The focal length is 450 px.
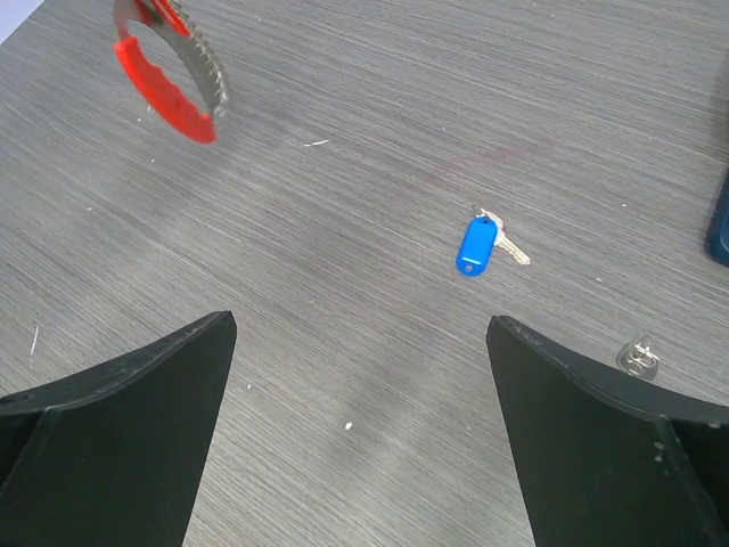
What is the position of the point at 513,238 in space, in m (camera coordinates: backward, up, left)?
(-0.338, 0.026, -0.111)

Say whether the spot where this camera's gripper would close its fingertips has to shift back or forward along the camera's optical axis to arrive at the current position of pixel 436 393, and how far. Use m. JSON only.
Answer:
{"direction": "forward", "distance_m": 0.159}

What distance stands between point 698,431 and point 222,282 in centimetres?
34.7

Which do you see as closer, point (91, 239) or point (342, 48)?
point (91, 239)

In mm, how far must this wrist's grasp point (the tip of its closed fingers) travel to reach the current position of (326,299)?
197

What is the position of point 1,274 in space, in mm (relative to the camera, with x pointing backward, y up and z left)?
(-401, -1, 331)

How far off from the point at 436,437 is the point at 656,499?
0.25m

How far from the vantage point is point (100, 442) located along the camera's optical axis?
0.08 metres

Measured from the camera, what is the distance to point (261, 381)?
33.0 cm

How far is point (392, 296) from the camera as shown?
0.34m

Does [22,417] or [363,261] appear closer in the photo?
[22,417]

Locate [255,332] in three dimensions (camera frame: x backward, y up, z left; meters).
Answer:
(-0.344, -0.046, 0.085)

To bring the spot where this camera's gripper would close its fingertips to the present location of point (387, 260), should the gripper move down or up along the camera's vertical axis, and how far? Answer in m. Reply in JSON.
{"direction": "up", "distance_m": 0.028}

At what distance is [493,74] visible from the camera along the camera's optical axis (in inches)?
15.49

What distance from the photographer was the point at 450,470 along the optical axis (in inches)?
11.43

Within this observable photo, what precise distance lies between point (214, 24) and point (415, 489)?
1.591 ft

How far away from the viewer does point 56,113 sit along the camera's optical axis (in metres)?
0.46

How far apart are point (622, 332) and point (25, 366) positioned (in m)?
0.46

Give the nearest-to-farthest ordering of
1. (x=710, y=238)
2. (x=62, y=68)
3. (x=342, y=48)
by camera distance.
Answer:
(x=710, y=238) → (x=342, y=48) → (x=62, y=68)

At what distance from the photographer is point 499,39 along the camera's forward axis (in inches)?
16.00

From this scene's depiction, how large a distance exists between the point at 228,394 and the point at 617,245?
307 millimetres

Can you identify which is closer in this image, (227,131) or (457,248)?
(457,248)

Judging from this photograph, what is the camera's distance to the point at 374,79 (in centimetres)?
41.3

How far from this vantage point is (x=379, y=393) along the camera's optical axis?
0.31 m

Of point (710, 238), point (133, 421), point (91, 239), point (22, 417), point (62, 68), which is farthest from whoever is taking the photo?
point (62, 68)

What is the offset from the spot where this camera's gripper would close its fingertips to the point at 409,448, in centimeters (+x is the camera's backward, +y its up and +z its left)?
(-14.9, -10.0, -3.2)

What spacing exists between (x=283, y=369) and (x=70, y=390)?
0.833 ft
